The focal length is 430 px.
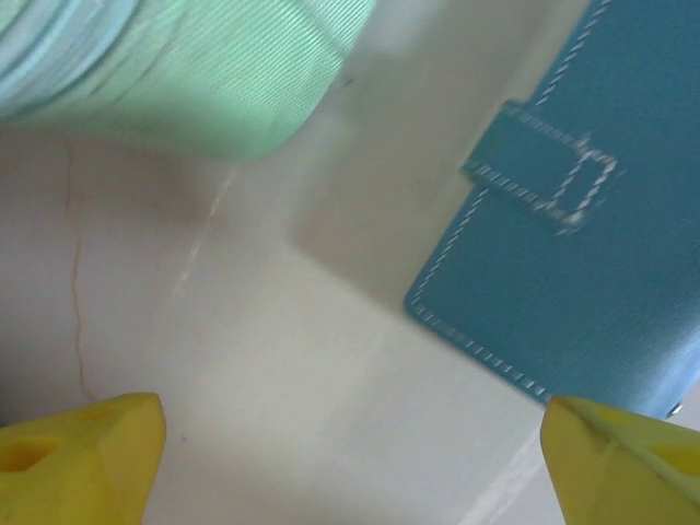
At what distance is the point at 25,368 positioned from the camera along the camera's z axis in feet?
0.593

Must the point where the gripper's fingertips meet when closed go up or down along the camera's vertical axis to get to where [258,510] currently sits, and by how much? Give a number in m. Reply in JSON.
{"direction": "down", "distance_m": 0.061}

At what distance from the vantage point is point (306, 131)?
13.7cm

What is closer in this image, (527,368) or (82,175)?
(527,368)

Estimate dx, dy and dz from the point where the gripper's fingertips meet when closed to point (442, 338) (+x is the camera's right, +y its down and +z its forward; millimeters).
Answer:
(25, -13, 25)

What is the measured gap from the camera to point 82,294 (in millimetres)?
168

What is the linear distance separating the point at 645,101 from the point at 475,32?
4.9 cm

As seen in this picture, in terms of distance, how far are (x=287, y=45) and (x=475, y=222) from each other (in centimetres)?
6.4

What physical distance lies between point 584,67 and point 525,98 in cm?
1.4

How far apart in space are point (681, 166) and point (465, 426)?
0.094m

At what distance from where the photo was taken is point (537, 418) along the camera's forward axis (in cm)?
13.2

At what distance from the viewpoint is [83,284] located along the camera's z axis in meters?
0.167

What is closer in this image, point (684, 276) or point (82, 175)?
point (684, 276)

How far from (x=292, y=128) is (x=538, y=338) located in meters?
0.093

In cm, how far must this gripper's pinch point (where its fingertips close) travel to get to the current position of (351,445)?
6.3

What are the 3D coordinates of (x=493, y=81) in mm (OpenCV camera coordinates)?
(42, -52, 122)

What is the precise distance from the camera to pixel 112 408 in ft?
0.269

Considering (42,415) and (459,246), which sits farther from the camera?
(42,415)

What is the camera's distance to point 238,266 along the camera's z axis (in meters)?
0.150

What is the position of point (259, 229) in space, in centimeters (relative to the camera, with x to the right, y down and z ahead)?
(-3.0, -1.1, 14.6)

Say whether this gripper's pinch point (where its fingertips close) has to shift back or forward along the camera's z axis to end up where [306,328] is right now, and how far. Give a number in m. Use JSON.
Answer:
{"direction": "forward", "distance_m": 0.053}

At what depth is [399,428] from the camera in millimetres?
144

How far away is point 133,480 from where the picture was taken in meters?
0.083

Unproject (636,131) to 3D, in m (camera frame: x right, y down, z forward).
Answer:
(0.067, -0.031, 0.100)

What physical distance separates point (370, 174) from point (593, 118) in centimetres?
6.2
